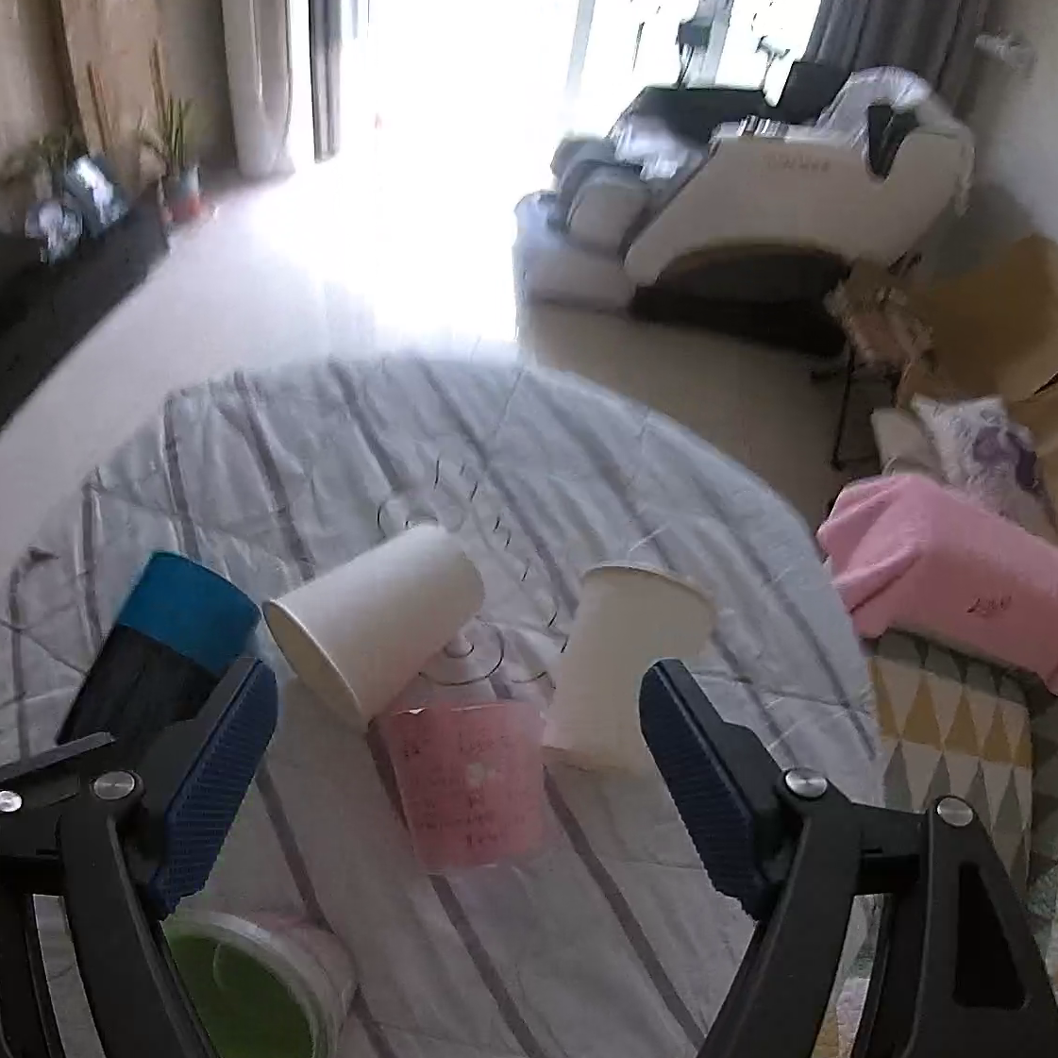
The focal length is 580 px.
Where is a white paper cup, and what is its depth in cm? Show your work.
Pixel: (363, 628)
Edges: (336, 568), (428, 660)
Size in pixels = √((428 − 336)² + (660 − 568)²) = 130 px
Actual size ≈ 5.6 cm
Depth = focal length × actual size ÷ size in pixels = 580 × 5.6 ÷ 130 = 25.0 cm
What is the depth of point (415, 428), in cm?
37.3
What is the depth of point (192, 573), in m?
0.241
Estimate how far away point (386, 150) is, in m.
2.317
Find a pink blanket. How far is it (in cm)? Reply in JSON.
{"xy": [919, 559], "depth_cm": 55.6}
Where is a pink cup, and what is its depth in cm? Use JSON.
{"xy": [468, 768], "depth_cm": 20.6}
